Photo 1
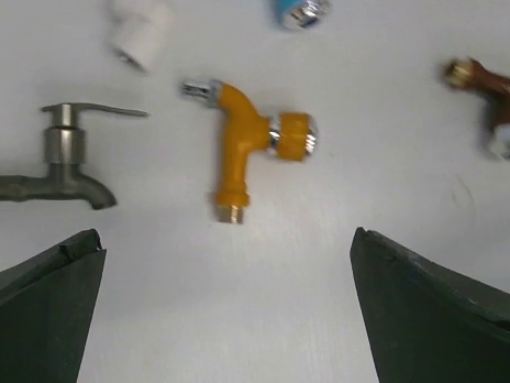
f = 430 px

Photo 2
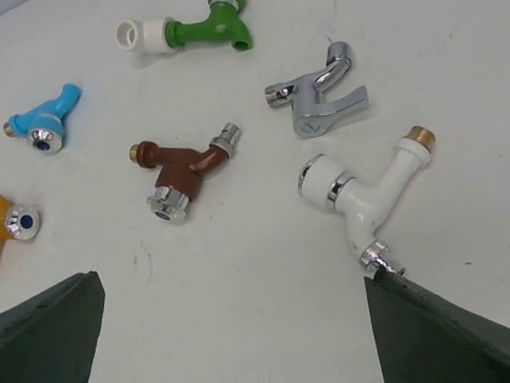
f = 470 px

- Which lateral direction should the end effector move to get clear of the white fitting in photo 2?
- Right.
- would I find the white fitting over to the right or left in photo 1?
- Left.
